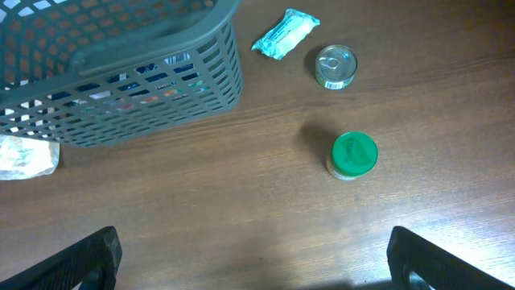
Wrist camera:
Is the basket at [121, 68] less than 470 millimeters from where the fingers end?
(A) Yes (B) No
A
Estimate the straight-line distance from the gripper tips to the green-lidded jar at [352, 156].
(A) 503 millimeters (B) 134 millimeters (C) 324 millimeters (D) 209 millimeters
C
